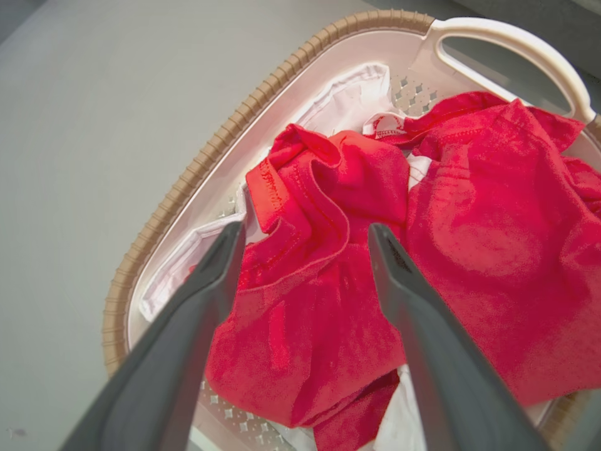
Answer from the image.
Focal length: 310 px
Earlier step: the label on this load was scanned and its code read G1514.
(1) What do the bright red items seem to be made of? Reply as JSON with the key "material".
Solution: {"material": "fabric"}
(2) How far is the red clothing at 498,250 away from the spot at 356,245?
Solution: Around 8 cm
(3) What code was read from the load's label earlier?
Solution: G1514
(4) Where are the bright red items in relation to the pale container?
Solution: The red items are inside the pale container.
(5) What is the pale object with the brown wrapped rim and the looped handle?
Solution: a laundry basket
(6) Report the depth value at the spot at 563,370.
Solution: Around 14 cm
